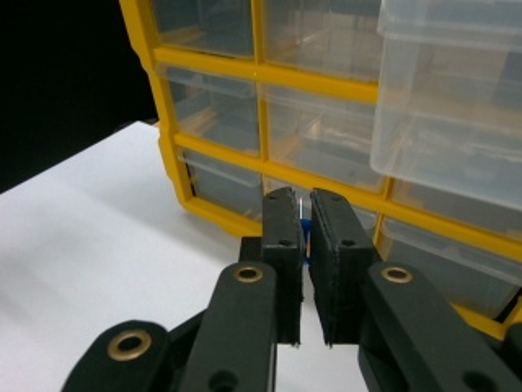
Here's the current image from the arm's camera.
- If I'm looking through this camera, how far away is the point at (273, 296) (inches)? Tell me briefly.
- It's roughly 2.6 in from the lens.
- Out of the point at (199, 243) and the point at (418, 234), which one is the farther away? Tell me briefly.
- The point at (199, 243) sits farther back.
- what's the real distance the point at (380, 44) to the point at (418, 234)
[inches] Tell me briefly.
- Looks like 5.9 in.
- At what distance from the camera does the point at (201, 183) appear (inches)? Tell me briefly.
- That's 17.4 in.
